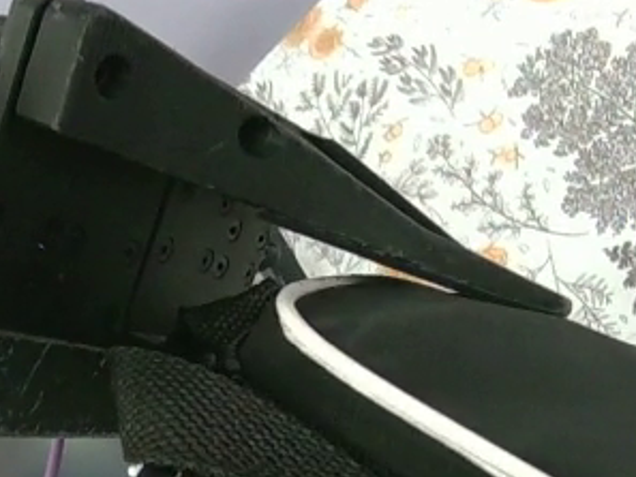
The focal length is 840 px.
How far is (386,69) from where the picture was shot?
2.014 ft

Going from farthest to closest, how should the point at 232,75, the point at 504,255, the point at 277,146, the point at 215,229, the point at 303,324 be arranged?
1. the point at 232,75
2. the point at 504,255
3. the point at 215,229
4. the point at 277,146
5. the point at 303,324

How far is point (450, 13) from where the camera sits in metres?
0.601

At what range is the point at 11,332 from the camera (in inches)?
5.55

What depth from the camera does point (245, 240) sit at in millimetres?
211

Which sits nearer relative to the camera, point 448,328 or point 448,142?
point 448,328

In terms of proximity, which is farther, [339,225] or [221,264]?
[221,264]

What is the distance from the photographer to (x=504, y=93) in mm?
546

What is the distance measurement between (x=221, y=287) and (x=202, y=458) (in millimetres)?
94

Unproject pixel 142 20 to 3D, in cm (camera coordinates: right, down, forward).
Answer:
(-14.3, -17.6, 69.0)

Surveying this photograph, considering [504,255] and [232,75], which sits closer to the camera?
[504,255]

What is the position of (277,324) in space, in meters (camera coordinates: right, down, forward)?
(-0.007, 0.015, 0.145)

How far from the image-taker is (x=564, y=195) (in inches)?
19.36

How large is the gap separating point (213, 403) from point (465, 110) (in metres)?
0.455

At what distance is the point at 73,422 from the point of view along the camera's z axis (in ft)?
0.506

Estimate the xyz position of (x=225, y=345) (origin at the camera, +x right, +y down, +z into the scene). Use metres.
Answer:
(-0.018, 0.021, 0.162)

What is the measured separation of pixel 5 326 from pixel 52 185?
28 mm

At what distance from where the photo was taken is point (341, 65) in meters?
0.644

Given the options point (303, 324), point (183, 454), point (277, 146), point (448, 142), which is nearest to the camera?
point (183, 454)

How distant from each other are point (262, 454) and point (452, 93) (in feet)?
1.563

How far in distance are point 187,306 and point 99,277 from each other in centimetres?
2.8

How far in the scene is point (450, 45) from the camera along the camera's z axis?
588mm

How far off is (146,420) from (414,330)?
48mm
